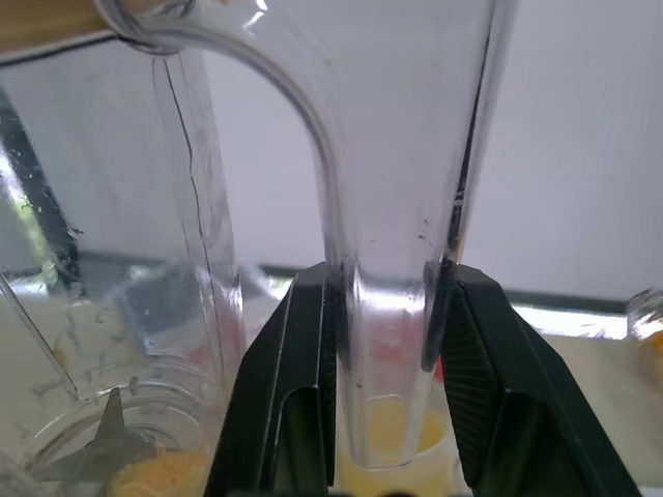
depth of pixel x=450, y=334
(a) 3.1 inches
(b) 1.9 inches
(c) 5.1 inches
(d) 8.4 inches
(a)
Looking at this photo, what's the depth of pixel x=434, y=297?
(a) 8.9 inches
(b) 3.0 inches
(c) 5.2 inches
(b)
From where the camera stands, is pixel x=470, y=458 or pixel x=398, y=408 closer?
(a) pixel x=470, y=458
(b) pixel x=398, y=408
(a)
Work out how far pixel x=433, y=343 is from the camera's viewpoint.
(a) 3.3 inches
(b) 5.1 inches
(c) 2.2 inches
(a)
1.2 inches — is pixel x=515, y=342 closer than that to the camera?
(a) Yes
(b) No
(b)
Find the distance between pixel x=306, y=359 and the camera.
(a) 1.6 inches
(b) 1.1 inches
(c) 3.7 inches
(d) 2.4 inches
(d)
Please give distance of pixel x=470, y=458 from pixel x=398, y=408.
1.2 inches
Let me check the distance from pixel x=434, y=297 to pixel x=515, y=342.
0.6 inches
